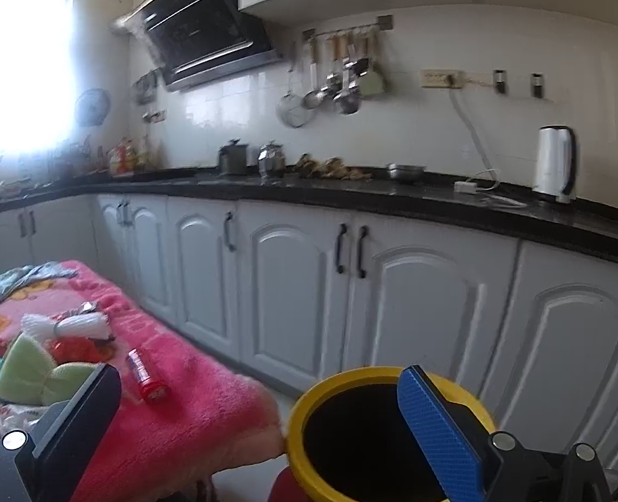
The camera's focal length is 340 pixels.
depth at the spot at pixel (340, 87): 1.324 meters
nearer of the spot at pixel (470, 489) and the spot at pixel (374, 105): the spot at pixel (470, 489)
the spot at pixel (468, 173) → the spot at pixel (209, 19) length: 1.363 meters
